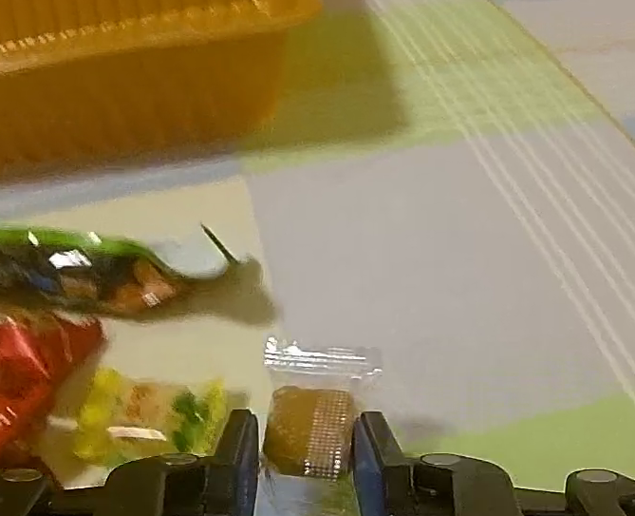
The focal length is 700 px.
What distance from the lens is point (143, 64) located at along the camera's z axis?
0.924ft

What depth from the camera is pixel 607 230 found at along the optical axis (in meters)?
0.258

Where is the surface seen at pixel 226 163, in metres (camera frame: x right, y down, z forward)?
(-0.040, -0.041, 0.310)

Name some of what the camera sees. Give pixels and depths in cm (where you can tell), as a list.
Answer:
- yellow-green sweet (156, 410): 20.0 cm
- clear wrapper (312, 429)

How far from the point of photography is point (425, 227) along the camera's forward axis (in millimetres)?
268

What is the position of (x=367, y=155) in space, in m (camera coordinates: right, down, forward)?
(0.022, -0.044, 0.306)

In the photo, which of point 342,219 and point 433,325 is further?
point 342,219

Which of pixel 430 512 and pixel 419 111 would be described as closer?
pixel 430 512

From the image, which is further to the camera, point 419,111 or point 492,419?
point 419,111

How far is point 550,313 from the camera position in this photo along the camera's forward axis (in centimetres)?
23.0

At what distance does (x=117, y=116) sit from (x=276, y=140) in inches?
2.89

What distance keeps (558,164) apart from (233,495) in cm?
23.9

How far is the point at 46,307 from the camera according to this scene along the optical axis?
24.3 centimetres

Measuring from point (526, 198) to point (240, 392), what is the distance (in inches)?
5.47

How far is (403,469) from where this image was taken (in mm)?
99

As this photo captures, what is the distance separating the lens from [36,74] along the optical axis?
279 millimetres

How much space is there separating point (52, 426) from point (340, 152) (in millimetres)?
169

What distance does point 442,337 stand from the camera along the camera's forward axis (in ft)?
0.748
